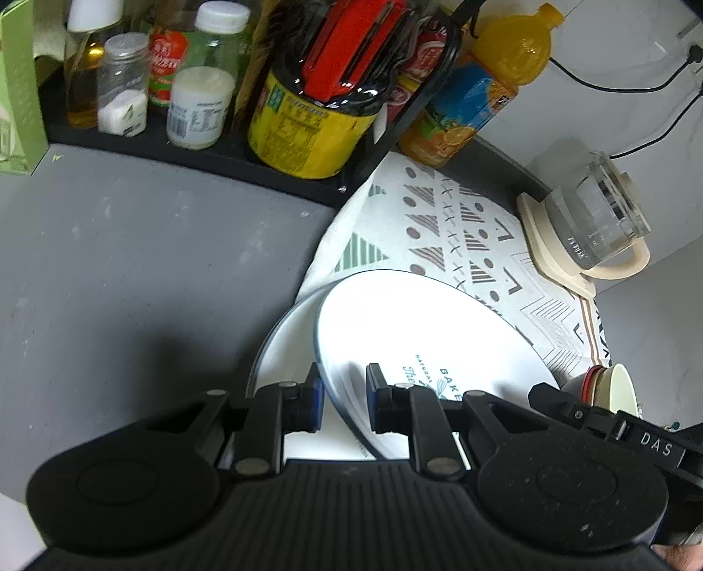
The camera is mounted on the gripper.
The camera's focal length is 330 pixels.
Which is at a greater distance from the camera, the spot at pixel (458, 59) or the spot at pixel (209, 234)?

the spot at pixel (458, 59)

Based on this photo, what's the distance between the spot at pixel (201, 196) and the spot at pixel (168, 444), in millimetres?

231 millimetres

Is the camera more than 160 millimetres away from the spot at pixel (201, 196)?

yes

The spot at pixel (312, 170) closer than the spot at pixel (168, 444)?

no

What distance separates the spot at pixel (99, 124) from the camera, in millimetres?

196 millimetres

From this vantage point, how far off is the spot at pixel (324, 113), in millimetres?

207 millimetres

Distance from the spot at pixel (209, 234) to the spot at pixel (312, 170), in millimetres?

99 millimetres

